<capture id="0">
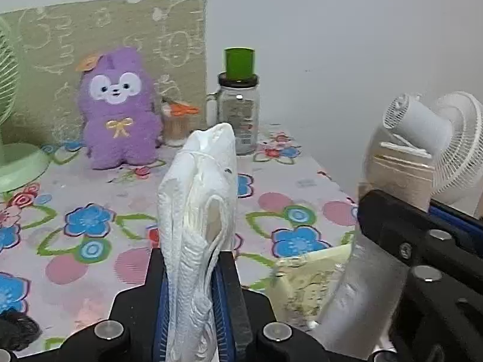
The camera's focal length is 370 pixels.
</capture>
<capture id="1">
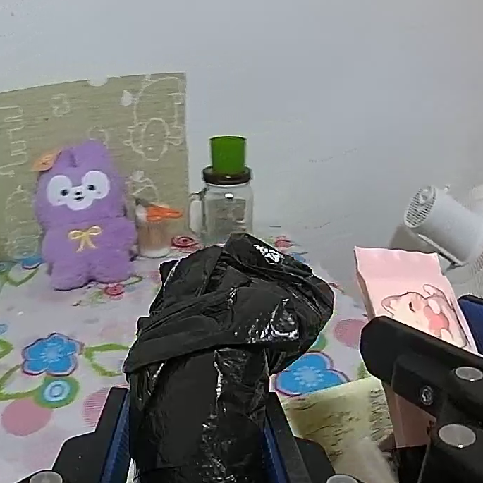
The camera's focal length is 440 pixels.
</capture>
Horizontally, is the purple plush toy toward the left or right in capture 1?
left

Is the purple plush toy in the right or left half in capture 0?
left

